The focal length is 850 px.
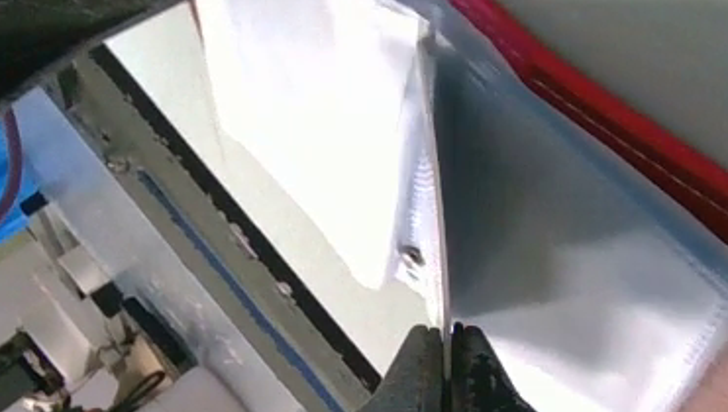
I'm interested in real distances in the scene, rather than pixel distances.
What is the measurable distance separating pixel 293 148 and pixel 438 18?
0.263 feet

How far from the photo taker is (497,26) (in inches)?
4.91

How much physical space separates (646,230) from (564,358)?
0.156ft

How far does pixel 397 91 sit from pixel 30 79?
9.5 cm

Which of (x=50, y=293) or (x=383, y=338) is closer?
(x=383, y=338)

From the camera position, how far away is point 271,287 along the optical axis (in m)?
0.342

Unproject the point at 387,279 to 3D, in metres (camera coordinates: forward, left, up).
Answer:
(0.205, -0.006, -0.018)

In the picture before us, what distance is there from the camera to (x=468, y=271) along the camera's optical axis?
0.552ft

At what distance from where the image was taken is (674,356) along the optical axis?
0.128 meters

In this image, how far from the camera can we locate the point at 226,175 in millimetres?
300

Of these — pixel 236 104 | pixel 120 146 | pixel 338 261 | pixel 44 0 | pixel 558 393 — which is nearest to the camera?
pixel 558 393

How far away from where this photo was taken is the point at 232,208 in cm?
32.2

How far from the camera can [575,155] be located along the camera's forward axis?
12.1cm

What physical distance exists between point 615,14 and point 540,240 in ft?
0.148

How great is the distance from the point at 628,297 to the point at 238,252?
237 mm

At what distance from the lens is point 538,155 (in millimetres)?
129

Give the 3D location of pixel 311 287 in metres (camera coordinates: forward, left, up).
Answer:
(0.303, 0.018, -0.029)

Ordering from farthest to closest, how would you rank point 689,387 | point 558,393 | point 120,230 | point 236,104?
point 120,230 → point 236,104 → point 558,393 → point 689,387

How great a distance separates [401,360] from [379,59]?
0.053 meters

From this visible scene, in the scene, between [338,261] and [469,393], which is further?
[338,261]

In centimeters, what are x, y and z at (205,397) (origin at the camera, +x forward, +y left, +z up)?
(63.4, 11.6, -14.2)

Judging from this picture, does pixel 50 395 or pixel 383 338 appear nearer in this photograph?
pixel 383 338

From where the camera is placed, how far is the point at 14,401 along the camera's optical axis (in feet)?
3.419
